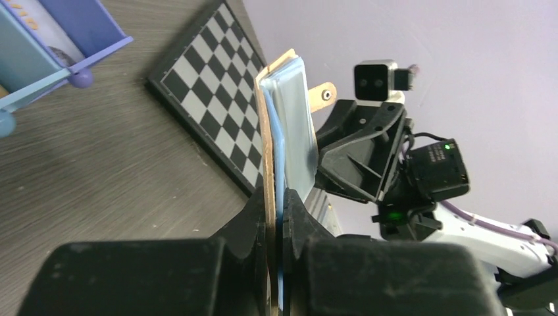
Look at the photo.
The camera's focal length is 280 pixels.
Which is closer: the spot at pixel <391, 128>, the spot at pixel <249, 91>?
=> It's the spot at pixel <391, 128>.
How far off is the spot at pixel <347, 228> from whoever took this picture? No need to be exact.
=> That's 34 in.
How much farther from the viewer is the spot at pixel <87, 173> than the spot at pixel <22, 56>? No need to be exact.
=> About 3 in further away.
Judging from the image, how far is the spot at pixel <129, 226> from the spot at pixel <391, 128>? No need to be exact.
=> Straight line: 11 in.
How far is the spot at pixel <129, 226> from where the picture was taken? No need to be exact.
=> 11 in.
What depth would a depth sensor at the camera report for the spot at pixel <380, 112>? No need to be exact.
=> It's 11 in away.
How far is it from the spot at pixel <87, 173> over to the spot at pixel <249, 91>? No need to be exact.
=> Somewhere around 13 in.
How far are the spot at pixel <380, 112> and the spot at pixel <347, 228> from each other? No need to be exact.
=> The distance is about 25 in.
